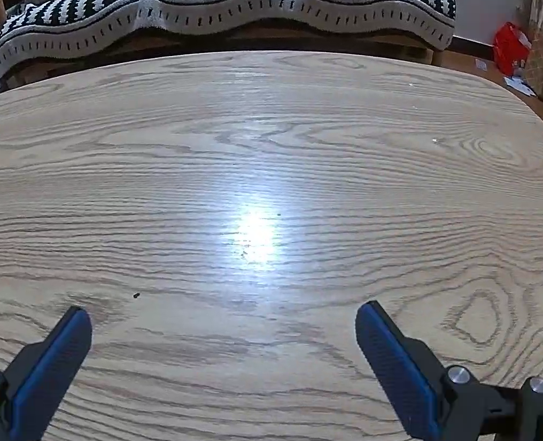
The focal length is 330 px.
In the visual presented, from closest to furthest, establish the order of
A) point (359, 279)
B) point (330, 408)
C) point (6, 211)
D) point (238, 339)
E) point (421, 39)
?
point (330, 408) < point (238, 339) < point (359, 279) < point (6, 211) < point (421, 39)

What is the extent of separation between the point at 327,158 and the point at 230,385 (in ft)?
0.638

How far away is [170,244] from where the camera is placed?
216mm

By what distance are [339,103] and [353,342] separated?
25.1 centimetres

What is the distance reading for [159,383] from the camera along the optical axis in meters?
0.157

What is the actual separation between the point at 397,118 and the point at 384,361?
0.292 m

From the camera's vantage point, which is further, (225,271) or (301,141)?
(301,141)

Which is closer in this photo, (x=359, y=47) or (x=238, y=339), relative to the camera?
(x=238, y=339)

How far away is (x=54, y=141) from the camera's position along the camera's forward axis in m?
0.292

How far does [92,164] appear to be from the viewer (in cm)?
26.6

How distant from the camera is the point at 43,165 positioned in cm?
26.6

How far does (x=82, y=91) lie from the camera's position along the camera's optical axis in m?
0.360

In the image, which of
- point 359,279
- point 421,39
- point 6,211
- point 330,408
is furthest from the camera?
point 421,39

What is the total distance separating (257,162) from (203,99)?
120mm

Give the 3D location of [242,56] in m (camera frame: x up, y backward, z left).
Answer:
(0.222, -0.405, 0.034)

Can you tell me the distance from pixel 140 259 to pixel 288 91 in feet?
0.804

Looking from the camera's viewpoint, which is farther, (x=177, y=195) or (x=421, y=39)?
(x=421, y=39)

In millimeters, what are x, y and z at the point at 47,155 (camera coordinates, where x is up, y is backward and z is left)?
(69, -277, 229)

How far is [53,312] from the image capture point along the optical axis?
0.579 feet

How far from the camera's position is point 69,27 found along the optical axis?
745 millimetres

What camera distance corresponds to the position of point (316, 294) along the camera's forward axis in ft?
0.647

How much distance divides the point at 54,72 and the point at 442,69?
1.125m

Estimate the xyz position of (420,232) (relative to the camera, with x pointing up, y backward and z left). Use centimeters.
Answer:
(-0.9, -22.9, -11.3)
